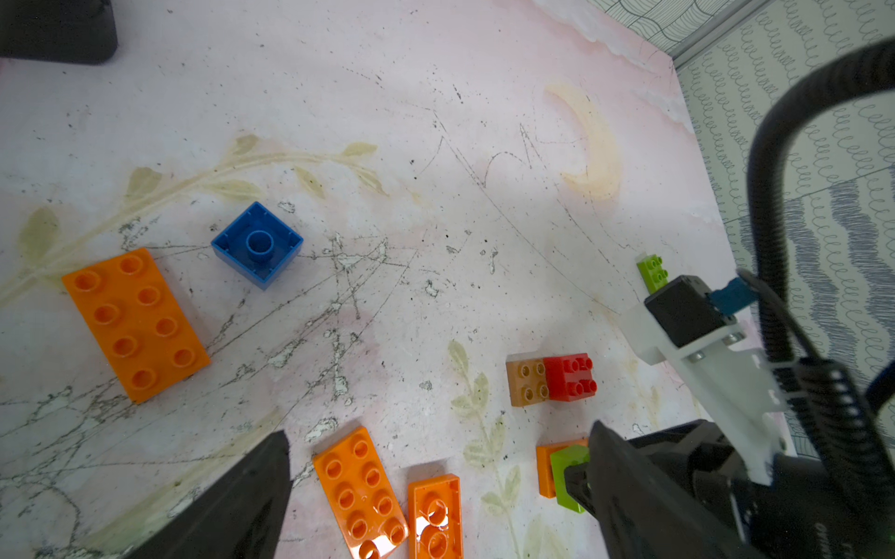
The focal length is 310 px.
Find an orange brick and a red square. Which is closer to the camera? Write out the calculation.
Orange brick: pixel (119, 292), depth: about 14.6 cm
Red square: pixel (570, 381), depth: about 24.4 cm
Compare the depths: 14.6 < 24.4
Answer: orange brick
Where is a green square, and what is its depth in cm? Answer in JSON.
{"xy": [573, 455], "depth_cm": 23.1}
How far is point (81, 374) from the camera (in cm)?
14.1
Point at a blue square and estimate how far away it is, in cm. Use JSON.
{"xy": [256, 245], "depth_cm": 17.4}
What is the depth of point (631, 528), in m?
0.079
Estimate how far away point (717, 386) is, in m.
0.160
